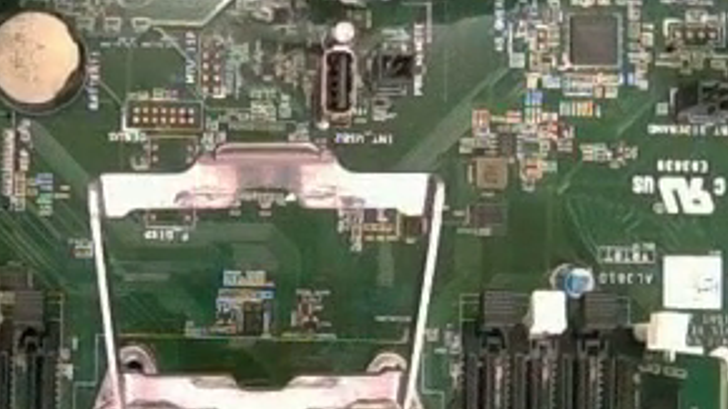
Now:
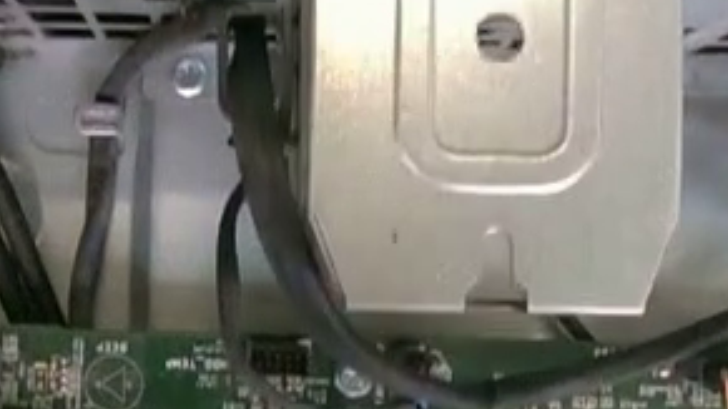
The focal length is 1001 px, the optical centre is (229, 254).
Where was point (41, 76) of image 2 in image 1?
out of view
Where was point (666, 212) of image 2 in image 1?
out of view
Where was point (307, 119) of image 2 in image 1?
out of view
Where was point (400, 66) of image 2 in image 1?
out of view
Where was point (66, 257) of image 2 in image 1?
out of view
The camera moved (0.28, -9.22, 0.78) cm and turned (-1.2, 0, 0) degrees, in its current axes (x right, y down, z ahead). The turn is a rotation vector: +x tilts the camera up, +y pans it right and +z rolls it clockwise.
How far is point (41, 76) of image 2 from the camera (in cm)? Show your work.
Match in image 1: out of view, so can't triangulate
Depth by eye ≈ 22.8 cm
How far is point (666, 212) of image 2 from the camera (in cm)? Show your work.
Match in image 1: out of view, so can't triangulate
Depth by eye ≈ 12.9 cm
